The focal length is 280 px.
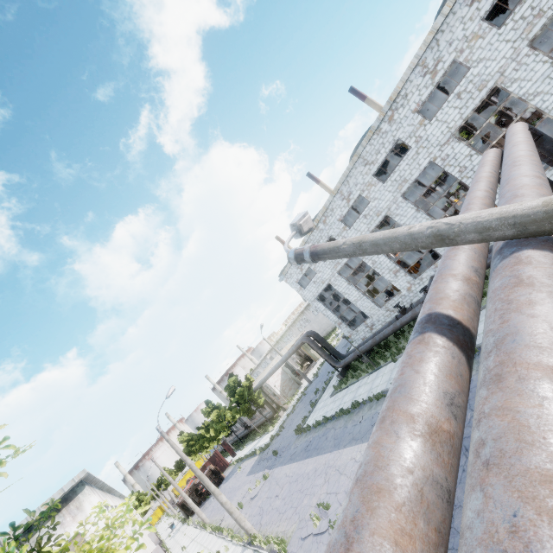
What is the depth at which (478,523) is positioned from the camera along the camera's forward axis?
101 cm

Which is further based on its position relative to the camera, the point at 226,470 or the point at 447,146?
the point at 226,470

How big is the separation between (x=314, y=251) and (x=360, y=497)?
275 cm

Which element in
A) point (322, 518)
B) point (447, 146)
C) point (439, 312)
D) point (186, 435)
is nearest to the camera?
point (439, 312)

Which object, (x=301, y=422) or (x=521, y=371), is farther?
(x=301, y=422)

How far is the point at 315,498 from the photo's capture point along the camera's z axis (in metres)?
14.1

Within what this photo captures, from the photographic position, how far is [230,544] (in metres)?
19.3

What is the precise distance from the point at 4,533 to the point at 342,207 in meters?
23.0

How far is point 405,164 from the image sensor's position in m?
18.7

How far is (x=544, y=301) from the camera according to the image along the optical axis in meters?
1.74

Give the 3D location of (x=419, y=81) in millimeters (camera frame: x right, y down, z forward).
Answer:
(8380, -11418, 16203)

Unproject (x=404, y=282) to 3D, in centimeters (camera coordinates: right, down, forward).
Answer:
(1056, 53, 2277)

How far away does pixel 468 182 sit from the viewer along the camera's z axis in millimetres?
17156

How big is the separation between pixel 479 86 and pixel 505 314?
19.2 metres

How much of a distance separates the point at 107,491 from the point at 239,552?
19.3 metres

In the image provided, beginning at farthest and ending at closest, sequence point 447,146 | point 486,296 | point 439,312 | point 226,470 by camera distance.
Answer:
point 226,470, point 447,146, point 486,296, point 439,312

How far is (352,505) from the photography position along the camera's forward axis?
1.69m

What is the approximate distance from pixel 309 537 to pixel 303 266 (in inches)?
806

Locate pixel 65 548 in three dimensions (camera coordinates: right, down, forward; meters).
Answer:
(-2.99, 3.84, 3.91)

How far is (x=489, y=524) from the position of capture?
972mm

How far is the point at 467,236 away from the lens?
8.68ft

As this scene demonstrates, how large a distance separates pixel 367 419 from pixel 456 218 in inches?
630

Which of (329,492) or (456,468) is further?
(329,492)
